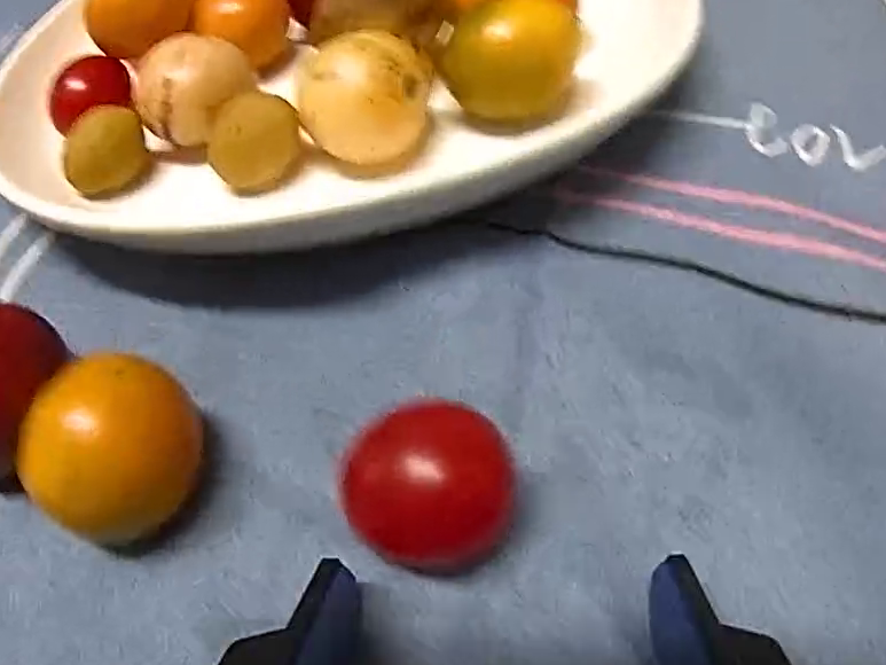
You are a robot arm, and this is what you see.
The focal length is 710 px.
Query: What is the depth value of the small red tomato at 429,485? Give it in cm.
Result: 11.6 centimeters
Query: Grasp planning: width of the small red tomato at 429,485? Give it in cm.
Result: 3.2 centimeters
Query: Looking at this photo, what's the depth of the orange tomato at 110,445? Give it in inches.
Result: 4.5 inches
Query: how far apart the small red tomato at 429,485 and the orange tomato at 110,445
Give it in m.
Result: 0.059 meters
